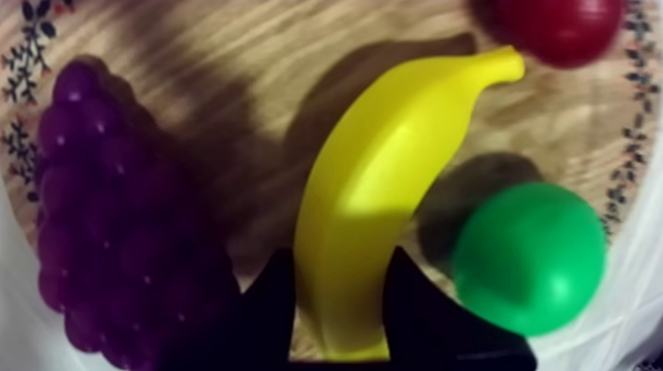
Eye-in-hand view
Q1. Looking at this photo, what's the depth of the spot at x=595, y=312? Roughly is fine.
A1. Measured from the camera, the spot at x=595, y=312 is 0.24 m away.

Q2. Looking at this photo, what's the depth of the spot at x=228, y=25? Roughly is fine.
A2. Measured from the camera, the spot at x=228, y=25 is 0.12 m away.

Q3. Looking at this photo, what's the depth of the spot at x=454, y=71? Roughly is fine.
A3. Measured from the camera, the spot at x=454, y=71 is 0.10 m away.

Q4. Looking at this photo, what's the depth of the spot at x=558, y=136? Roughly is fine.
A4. Measured from the camera, the spot at x=558, y=136 is 0.16 m away.

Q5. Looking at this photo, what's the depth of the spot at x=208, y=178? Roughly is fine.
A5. Measured from the camera, the spot at x=208, y=178 is 0.14 m away.

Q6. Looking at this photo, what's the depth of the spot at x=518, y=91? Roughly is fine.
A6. Measured from the camera, the spot at x=518, y=91 is 0.15 m away.

